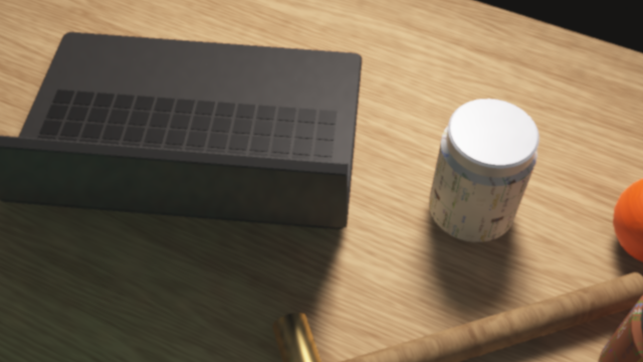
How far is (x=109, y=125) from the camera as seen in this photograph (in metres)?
0.67

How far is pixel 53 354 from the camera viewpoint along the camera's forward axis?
0.56 meters

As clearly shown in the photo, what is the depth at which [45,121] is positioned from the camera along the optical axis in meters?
0.68

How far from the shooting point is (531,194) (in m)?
0.65

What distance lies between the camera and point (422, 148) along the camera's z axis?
67.6 cm

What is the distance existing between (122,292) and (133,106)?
188mm

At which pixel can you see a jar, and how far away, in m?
[482, 169], 0.538 m

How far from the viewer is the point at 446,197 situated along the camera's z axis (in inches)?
22.99

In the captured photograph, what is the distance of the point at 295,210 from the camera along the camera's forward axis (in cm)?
55.8

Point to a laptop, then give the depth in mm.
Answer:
(170, 114), 683 mm

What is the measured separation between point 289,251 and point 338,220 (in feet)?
0.17

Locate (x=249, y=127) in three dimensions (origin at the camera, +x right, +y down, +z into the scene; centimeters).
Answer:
(-6.5, -4.9, 67.3)

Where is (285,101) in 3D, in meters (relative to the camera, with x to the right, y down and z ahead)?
(-0.033, -0.075, 0.693)

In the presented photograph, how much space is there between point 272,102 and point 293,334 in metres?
0.24

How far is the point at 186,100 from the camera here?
69.2 centimetres
